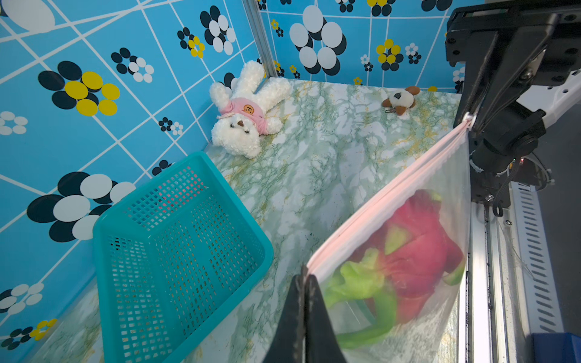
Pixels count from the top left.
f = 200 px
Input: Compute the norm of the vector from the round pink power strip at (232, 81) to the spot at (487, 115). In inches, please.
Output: There isn't a round pink power strip in this view.
Input: depth from camera for the small brown-and-white plush
In inches, please.
Output: By my estimate, the small brown-and-white plush is 23.7 inches from the camera.
